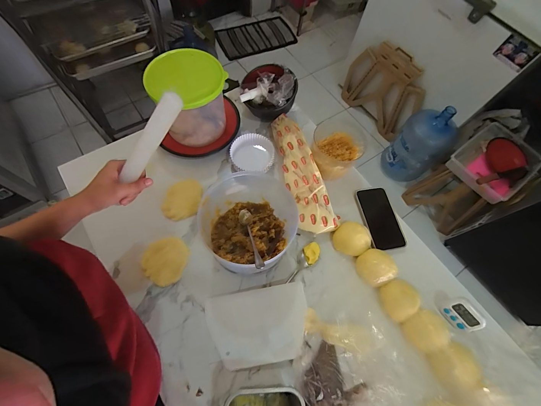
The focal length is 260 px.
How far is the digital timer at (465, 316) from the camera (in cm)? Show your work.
Endpoints: (449, 301), (476, 330)
Actual span ~ 7.7 cm
Span in the image = sqrt((476 - 449)**2 + (330 - 301)**2) = 40 px
Depth = focal length * actual span / span in the image = 260 * 7.7 / 40 = 50.0 cm
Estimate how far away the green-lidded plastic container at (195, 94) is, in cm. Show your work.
Endpoints: (185, 48), (185, 145)
Actual span ~ 21.8 cm
Span in the image = 145 - 48 = 97 px
Depth = focal length * actual span / span in the image = 260 * 21.8 / 97 = 58.4 cm
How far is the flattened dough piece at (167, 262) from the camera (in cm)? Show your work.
Endpoints: (165, 238), (165, 286)
Actual span ~ 9.8 cm
Span in the image = 286 - 238 = 48 px
Depth = focal length * actual span / span in the image = 260 * 9.8 / 48 = 53.1 cm
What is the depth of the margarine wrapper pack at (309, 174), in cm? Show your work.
Endpoints: (276, 118), (323, 233)
Actual span ~ 28.1 cm
Span in the image = sqrt((323 - 276)**2 + (233 - 118)**2) = 124 px
Depth = focal length * actual span / span in the image = 260 * 28.1 / 124 = 58.9 cm
